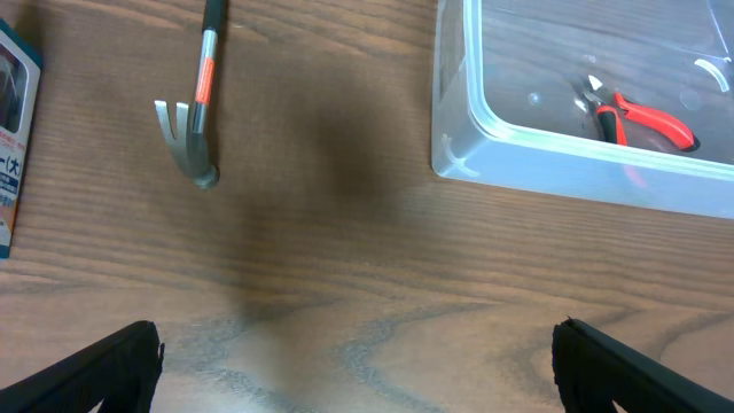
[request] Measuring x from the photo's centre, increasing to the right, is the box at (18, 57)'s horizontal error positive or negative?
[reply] negative
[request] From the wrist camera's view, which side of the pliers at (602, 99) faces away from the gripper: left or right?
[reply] right
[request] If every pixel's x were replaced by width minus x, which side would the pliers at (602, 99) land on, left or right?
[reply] left
